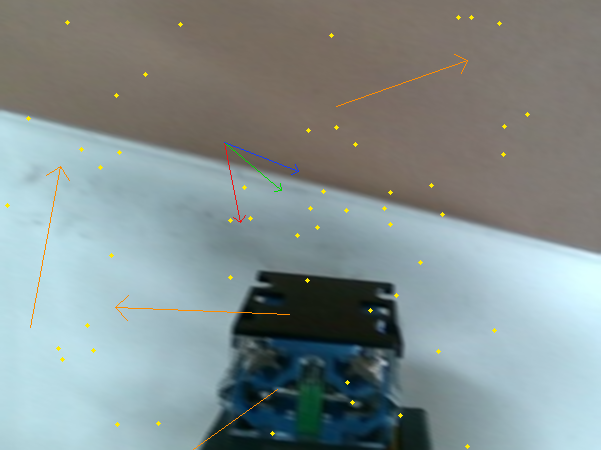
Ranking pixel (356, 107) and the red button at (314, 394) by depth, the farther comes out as pixel (356, 107).
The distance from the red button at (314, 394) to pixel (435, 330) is 16 cm.
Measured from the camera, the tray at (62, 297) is 31 cm away.
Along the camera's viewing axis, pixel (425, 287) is 28 cm out.
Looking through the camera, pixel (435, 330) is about 28 cm away.
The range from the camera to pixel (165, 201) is 29 cm.
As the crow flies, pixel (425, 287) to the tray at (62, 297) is 18 cm.
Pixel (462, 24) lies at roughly 30 cm from the camera.
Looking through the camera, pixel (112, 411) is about 31 cm away.
